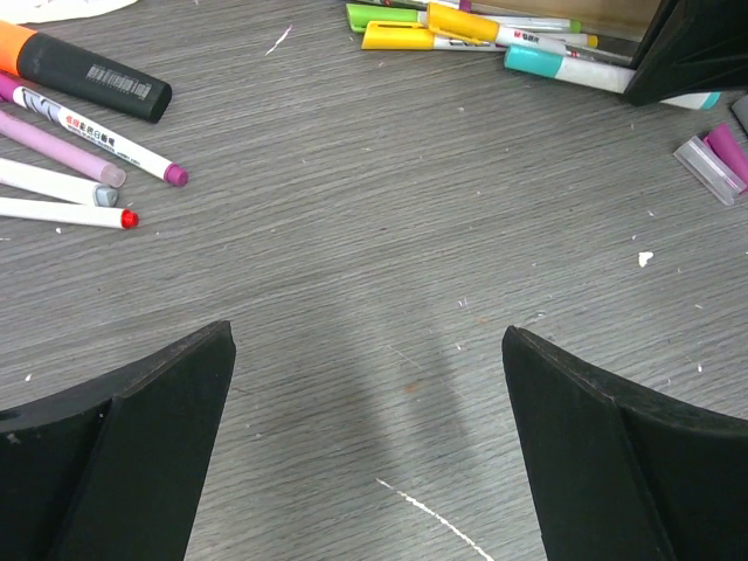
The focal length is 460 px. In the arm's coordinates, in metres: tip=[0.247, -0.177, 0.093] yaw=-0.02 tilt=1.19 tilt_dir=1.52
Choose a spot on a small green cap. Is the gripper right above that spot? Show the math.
Small green cap: pixel (359, 23)
Going straight down, the gripper lands at: (356, 364)
Error right in the picture ≈ -0.003 m
Error up in the picture ≈ 0.196 m
Picture right, in the arm's axes = (cos(yaw), sin(yaw)) = (cos(-0.02), sin(-0.02)) = (1.000, -0.020)
Picture up, in the arm's axes = (-sin(yaw), cos(yaw)) = (0.020, 1.000)
Move = error right × picture right + error up × picture up = -0.003 × (1.000, -0.020) + 0.196 × (0.020, 1.000) = (0.001, 0.196) m
Goal = tip + move = (0.247, -0.177) + (0.001, 0.196) = (0.248, 0.019) m
Distance to move = √(0.001² + 0.196²) = 0.196 m
Lined up (within 0.02 m)? 0.196 ≥ 0.02, so no
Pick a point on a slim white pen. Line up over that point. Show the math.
Slim white pen: pixel (59, 186)
Going straight down, the gripper lands at: (356, 364)
Error right in the picture ≈ -0.151 m
Error up in the picture ≈ 0.084 m
Picture right, in the arm's axes = (cos(yaw), sin(yaw)) = (cos(-0.02), sin(-0.02)) = (1.000, -0.020)
Picture up, in the arm's axes = (-sin(yaw), cos(yaw)) = (0.020, 1.000)
Move = error right × picture right + error up × picture up = -0.151 × (1.000, -0.020) + 0.084 × (0.020, 1.000) = (-0.149, 0.087) m
Goal = tip + move = (0.247, -0.177) + (-0.149, 0.087) = (0.098, -0.090) m
Distance to move = √((-0.149)² + 0.087²) = 0.173 m
Lined up before the move (within 0.02 m)? 0.173 ≥ 0.02, so no
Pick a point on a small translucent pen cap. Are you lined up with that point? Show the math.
Small translucent pen cap: pixel (694, 154)
Going straight down, the gripper lands at: (356, 364)
Error right in the picture ≈ 0.188 m
Error up in the picture ≈ 0.119 m
Picture right, in the arm's axes = (cos(yaw), sin(yaw)) = (cos(-0.02), sin(-0.02)) = (1.000, -0.020)
Picture up, in the arm's axes = (-sin(yaw), cos(yaw)) = (0.020, 1.000)
Move = error right × picture right + error up × picture up = 0.188 × (1.000, -0.020) + 0.119 × (0.020, 1.000) = (0.190, 0.115) m
Goal = tip + move = (0.247, -0.177) + (0.190, 0.115) = (0.437, -0.062) m
Distance to move = √(0.190² + 0.115²) = 0.222 m
Lined up (within 0.02 m)? 0.222 ≥ 0.02, so no
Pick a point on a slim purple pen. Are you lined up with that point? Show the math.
Slim purple pen: pixel (27, 134)
Going straight down, the gripper lands at: (356, 364)
Error right in the picture ≈ -0.170 m
Error up in the picture ≈ 0.111 m
Picture right, in the arm's axes = (cos(yaw), sin(yaw)) = (cos(-0.02), sin(-0.02)) = (1.000, -0.020)
Picture up, in the arm's axes = (-sin(yaw), cos(yaw)) = (0.020, 1.000)
Move = error right × picture right + error up × picture up = -0.170 × (1.000, -0.020) + 0.111 × (0.020, 1.000) = (-0.168, 0.114) m
Goal = tip + move = (0.247, -0.177) + (-0.168, 0.114) = (0.079, -0.063) m
Distance to move = √((-0.168)² + 0.114²) = 0.203 m
Lined up (within 0.02 m)? 0.203 ≥ 0.02, so no
